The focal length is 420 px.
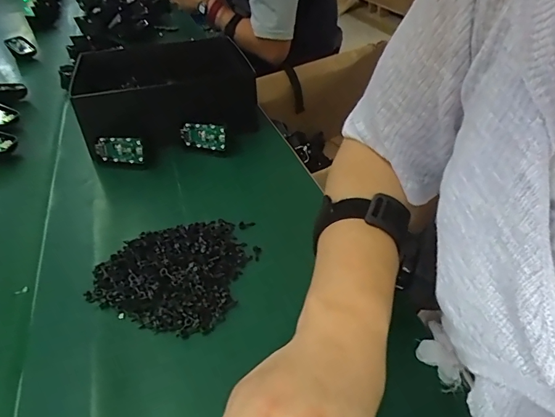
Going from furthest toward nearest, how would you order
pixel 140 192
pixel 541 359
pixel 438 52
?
pixel 140 192, pixel 438 52, pixel 541 359

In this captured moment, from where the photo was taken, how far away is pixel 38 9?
1006 mm

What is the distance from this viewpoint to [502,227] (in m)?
0.17

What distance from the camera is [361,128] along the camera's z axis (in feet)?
1.10

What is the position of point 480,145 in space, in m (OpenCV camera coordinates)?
(0.092, -0.029, 0.188)

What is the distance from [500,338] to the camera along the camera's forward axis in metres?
0.17

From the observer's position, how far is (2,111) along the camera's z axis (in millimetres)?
614

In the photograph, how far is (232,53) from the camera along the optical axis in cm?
59.2

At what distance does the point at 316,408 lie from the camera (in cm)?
19.2

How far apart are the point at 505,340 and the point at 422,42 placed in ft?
0.57

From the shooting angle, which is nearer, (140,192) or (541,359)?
(541,359)

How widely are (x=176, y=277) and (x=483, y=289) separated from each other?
0.847 ft

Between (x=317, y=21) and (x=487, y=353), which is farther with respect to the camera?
(x=317, y=21)

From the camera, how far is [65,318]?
1.998 feet

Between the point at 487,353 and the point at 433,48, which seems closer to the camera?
the point at 487,353

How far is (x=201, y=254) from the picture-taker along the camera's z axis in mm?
379

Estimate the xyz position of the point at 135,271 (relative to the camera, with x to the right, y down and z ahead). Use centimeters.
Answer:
(-12.5, 5.5, 36.6)

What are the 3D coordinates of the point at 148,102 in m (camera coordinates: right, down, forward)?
(-0.170, -0.140, 0.552)

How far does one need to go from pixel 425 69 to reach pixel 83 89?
1.607ft

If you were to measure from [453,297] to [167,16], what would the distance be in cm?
102.6

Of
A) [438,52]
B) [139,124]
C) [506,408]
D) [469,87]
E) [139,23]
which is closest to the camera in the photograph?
[506,408]

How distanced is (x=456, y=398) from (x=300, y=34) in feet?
2.83

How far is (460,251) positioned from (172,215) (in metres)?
0.41
